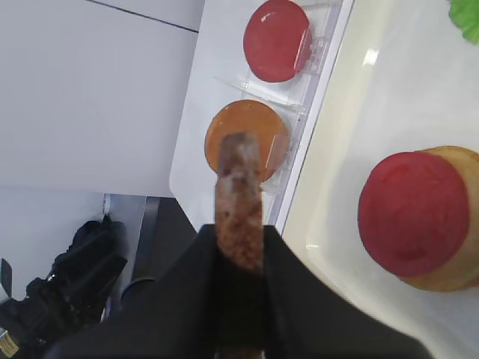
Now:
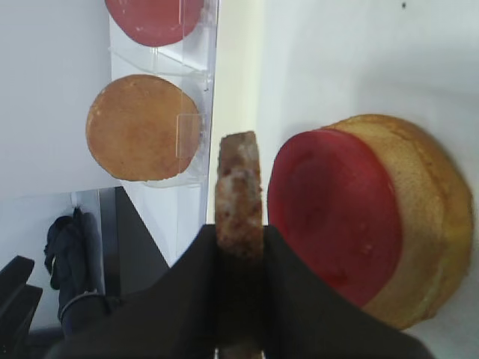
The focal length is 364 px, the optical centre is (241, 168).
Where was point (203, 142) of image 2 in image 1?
[286, 159]
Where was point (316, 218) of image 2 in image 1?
[402, 212]
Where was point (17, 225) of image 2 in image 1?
[50, 220]
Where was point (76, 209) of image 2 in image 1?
[106, 216]
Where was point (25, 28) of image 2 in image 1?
[125, 49]
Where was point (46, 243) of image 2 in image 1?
[72, 243]
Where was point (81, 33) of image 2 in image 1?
[169, 61]
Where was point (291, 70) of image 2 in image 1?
[385, 113]
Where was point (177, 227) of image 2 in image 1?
hidden
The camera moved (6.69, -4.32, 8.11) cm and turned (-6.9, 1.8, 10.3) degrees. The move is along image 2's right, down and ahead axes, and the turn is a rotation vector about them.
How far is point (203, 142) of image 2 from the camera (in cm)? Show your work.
In image 1: (286, 159)
Lens distortion: small
With the camera's turn undone = (286, 159) rotated by (6.9, -1.8, -10.3) degrees = (269, 108)
Shift in x = 269 - 203 = 66 px
Pixels from centre = 269 - 241 = 28 px
Depth = (focal length * move right - pixels from centre * move ahead) / shift = (364 * 6.69 - 28 * 8.11) / 66 = (2435.16 - 227.08) / 66 = 2208.08 / 66 = 33.5 cm
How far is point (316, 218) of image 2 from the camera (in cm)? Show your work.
In image 1: (402, 212)
Lens distortion: small
With the camera's turn undone = (402, 212) rotated by (6.9, -1.8, -10.3) degrees = (389, 140)
Shift in y = 140 - 218 = -78 px
Pixels from centre = 140 - 168 = -28 px
Depth = (focal length * move down - pixels from centre * move ahead) / shift = (364 * (-4.32) - (-28) * 8.11) / (-78) = (-1572.48 - (-227.08)) / (-78) = -1345.4 / (-78) = 17.2 cm
